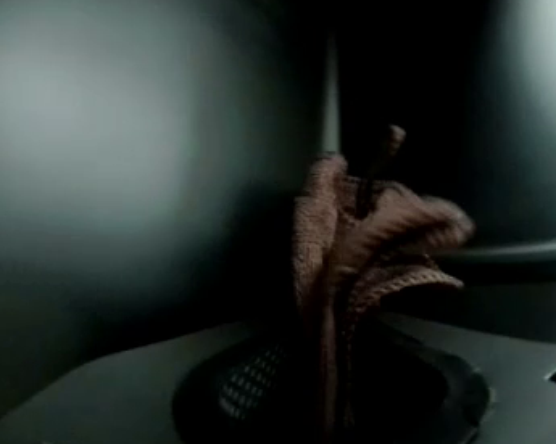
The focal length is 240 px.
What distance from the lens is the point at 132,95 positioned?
0.339 ft

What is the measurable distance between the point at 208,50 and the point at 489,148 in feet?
0.597

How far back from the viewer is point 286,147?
16.0cm

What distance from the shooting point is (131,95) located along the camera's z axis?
0.338 ft

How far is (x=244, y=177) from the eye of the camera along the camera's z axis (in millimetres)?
142

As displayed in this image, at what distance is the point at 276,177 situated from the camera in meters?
0.156

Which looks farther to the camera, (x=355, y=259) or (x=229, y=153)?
(x=229, y=153)

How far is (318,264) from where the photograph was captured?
105 mm

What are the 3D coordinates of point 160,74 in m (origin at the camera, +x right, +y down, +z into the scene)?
(-0.064, -0.073, 0.110)

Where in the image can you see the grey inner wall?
(55, 95)

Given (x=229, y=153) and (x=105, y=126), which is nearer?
(x=105, y=126)

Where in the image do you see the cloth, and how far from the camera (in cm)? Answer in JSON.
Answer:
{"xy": [379, 230], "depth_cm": 9.6}

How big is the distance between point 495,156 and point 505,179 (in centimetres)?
1.5

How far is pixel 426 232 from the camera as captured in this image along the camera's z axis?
93 millimetres

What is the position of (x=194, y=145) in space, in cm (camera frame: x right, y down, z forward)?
(-4.5, -3.9, 12.4)

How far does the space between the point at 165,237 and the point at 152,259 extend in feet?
0.039

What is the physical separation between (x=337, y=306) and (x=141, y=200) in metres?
0.099

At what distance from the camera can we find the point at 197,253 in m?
0.126
